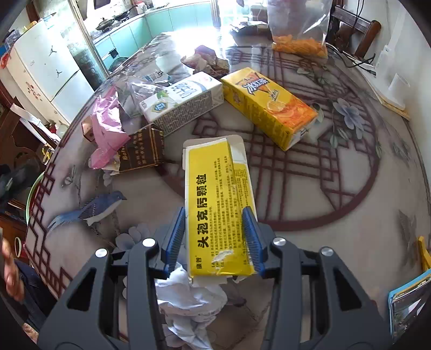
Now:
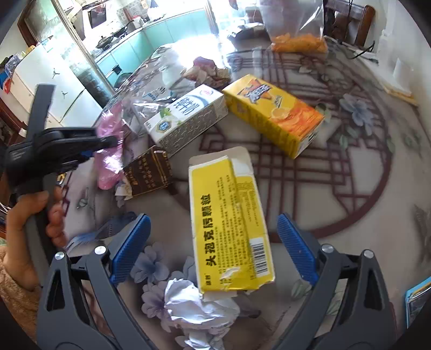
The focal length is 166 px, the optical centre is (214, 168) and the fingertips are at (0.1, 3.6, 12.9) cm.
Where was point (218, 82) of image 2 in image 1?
[217, 72]
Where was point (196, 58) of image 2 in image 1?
[198, 47]
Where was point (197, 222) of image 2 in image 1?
[191, 202]
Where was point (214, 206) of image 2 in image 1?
[210, 186]
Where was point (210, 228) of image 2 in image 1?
[204, 208]
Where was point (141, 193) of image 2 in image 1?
[130, 170]
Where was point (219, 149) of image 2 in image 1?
[212, 134]
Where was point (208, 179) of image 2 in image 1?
[205, 159]
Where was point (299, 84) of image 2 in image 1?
[295, 83]
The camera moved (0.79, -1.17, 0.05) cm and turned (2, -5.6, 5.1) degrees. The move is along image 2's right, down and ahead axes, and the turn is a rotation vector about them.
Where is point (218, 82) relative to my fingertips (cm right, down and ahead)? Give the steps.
Same point in image 1: (217, 72)
Lens distortion: too large to triangulate
Estimated depth ≈ 25.8 cm
Right of the camera ≈ 0.7 cm
Down from the camera ≈ -14.8 cm
From the fingertips = (right, down, depth) − fingertips = (0.7, -14.8, 25.8) − (0.1, 3.6, 12.9) = (0.6, -18.4, 12.9) cm
Between the fingers? no
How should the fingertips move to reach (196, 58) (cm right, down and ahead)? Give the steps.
Same point in image 1: (198, 47)
Lens distortion: too large to triangulate
Estimated depth ≈ 24.9 cm
Right of the camera ≈ -3.2 cm
Down from the camera ≈ -19.7 cm
From the fingertips = (right, down, depth) − fingertips = (-3.2, -19.7, 24.9) − (0.1, 3.6, 12.9) = (-3.3, -23.3, 12.0) cm
Between the fingers? no
